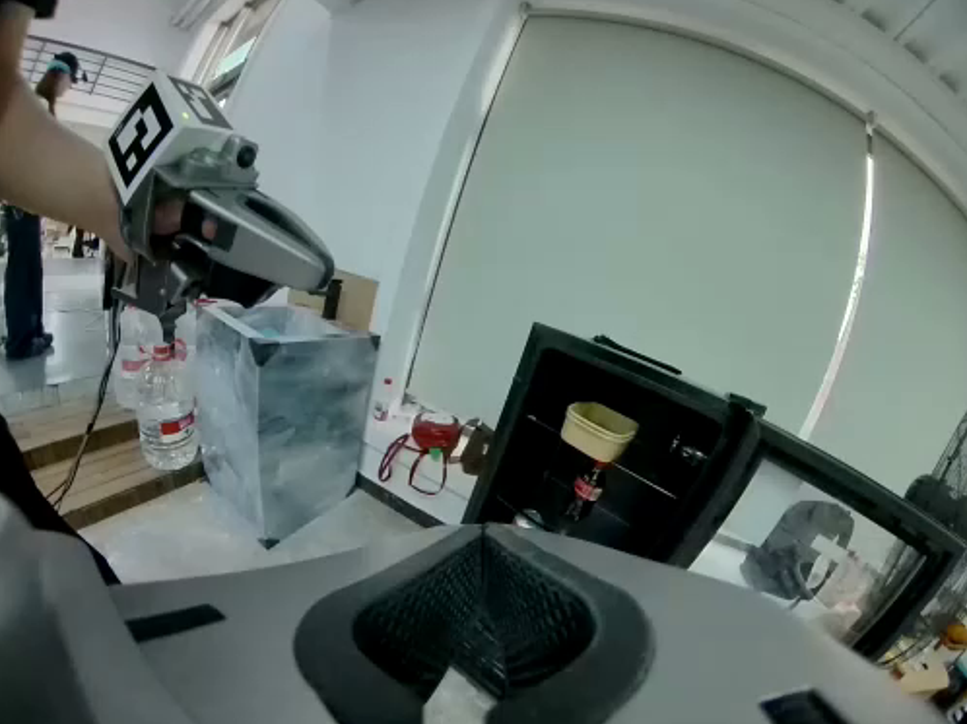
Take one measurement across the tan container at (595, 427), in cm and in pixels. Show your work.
Physical size ≈ 12.1 cm
Edges: (565, 414), (627, 447)
Apparent size = √((627 - 565)² + (447 - 414)²) = 70 px
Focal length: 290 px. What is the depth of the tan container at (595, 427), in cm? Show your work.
Depth = focal length · physical size / apparent size = 290 · 12.1 / 70 = 50.1 cm
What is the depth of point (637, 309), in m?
1.059
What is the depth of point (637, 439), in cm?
52.7
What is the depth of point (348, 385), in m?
1.093
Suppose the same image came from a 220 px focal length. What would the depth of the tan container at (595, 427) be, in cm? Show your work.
Depth = focal length · physical size / apparent size = 220 · 12.1 / 70 = 38.0 cm
